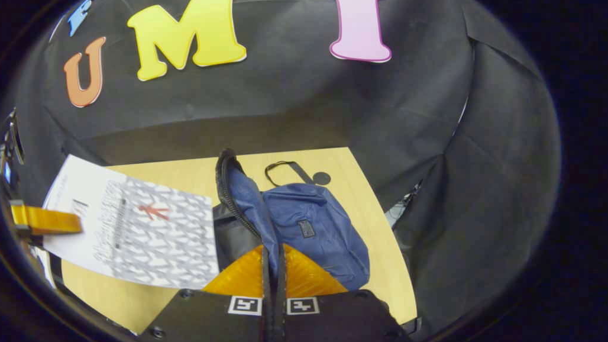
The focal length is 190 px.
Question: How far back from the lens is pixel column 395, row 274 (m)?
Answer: 0.377

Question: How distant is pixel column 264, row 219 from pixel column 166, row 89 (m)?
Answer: 0.583

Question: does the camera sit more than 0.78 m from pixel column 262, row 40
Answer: nope

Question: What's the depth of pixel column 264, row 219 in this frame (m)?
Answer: 0.141

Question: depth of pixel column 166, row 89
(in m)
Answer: 0.435

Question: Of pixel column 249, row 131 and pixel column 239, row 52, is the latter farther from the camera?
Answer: nope

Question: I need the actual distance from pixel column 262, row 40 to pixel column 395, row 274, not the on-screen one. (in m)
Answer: 0.737

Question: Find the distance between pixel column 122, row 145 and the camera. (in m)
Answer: 0.522

